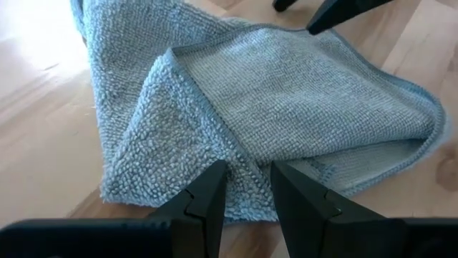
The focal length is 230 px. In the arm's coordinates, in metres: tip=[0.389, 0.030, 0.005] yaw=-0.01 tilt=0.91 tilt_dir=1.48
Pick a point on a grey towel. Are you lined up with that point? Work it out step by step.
Grey towel: at (246, 155)
Where the gripper would land if lowered straight down: (252, 171)
Error right in the picture: about -0.002 m
Error up in the picture: about 0.008 m
Picture right, in the arm's axes = (cos(yaw), sin(yaw)) = (cos(-0.01), sin(-0.01)) = (1.000, -0.010)
Picture up, in the arm's axes = (-sin(yaw), cos(yaw)) = (0.010, 1.000)
Move = error right * picture right + error up * picture up = -0.002 * (1.000, -0.010) + 0.008 * (0.010, 1.000) = (-0.002, 0.008) m
Target = tip + move = (0.389, 0.030) + (-0.002, 0.008) = (0.387, 0.038) m
Length of the move = sqrt((-0.002)^2 + 0.008^2) = 0.008 m
Lined up (within 0.02 m)? 0.008 < 0.02, so yes
